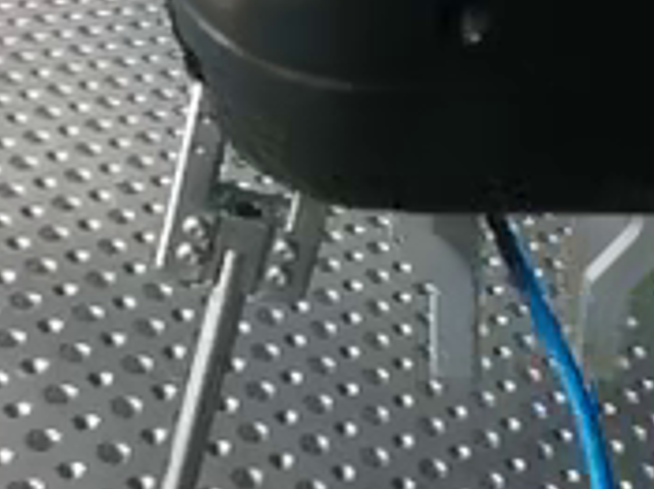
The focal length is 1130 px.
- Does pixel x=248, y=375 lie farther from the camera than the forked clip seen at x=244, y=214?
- Yes.
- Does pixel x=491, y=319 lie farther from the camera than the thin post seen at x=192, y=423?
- Yes.
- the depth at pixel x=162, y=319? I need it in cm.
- Roughly 39.8 cm.
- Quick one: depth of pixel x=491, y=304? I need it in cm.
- Roughly 45.5 cm.
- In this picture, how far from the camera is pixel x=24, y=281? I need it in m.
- Roughly 0.397 m.
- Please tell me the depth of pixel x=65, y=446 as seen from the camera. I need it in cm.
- Roughly 34.2 cm.
